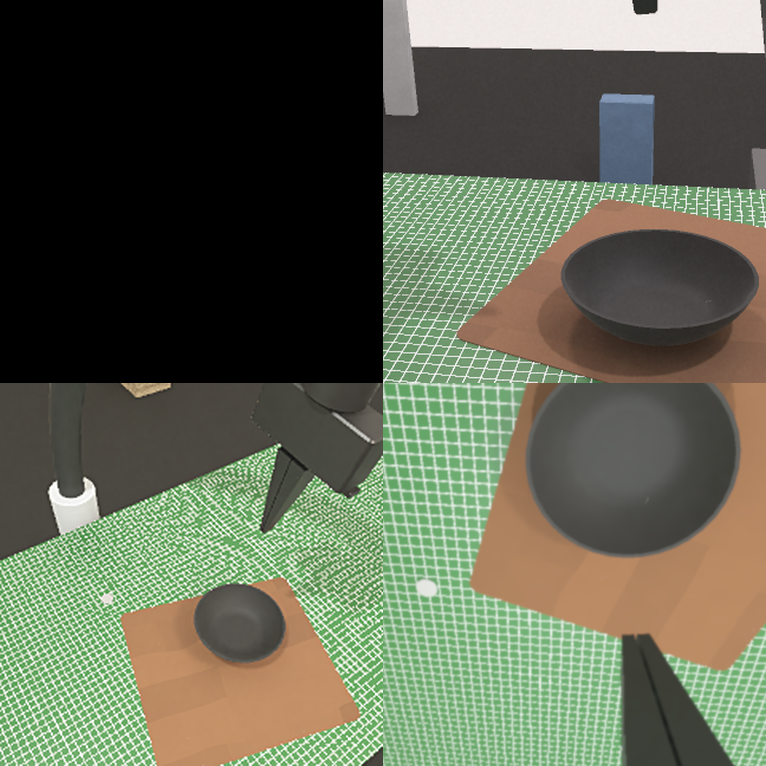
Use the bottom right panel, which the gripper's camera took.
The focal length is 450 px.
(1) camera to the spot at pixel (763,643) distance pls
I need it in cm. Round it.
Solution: Approximately 43 cm.
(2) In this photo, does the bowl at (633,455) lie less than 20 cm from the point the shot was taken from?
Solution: no
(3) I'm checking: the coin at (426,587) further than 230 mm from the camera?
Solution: yes
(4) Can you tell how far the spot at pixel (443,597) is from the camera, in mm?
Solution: Its depth is about 428 mm.
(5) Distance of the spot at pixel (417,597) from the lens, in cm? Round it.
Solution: It's 43 cm away.
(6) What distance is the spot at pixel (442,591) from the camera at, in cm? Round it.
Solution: Looks like 42 cm.
